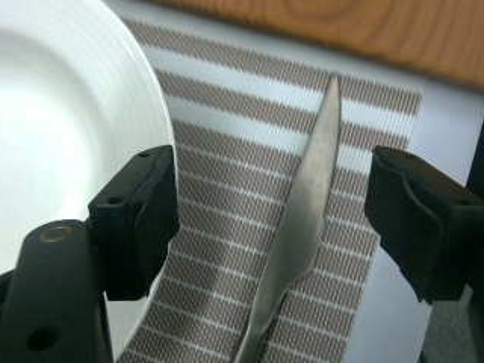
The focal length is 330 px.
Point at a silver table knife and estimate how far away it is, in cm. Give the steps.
Position in the image: (310, 198)
Edge pixels: (281, 218), (321, 231)
Apparent size = √((321 - 281)² + (231 - 218)²) = 42 px
Real size ≈ 2.0 cm
Distance from the camera = focal length · real size / apparent size = 330 · 2.0 / 42 = 15.7 cm
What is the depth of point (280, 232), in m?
0.156
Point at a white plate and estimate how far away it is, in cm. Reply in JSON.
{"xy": [6, 152], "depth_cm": 16.8}
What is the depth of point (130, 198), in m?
0.074
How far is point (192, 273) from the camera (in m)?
0.159
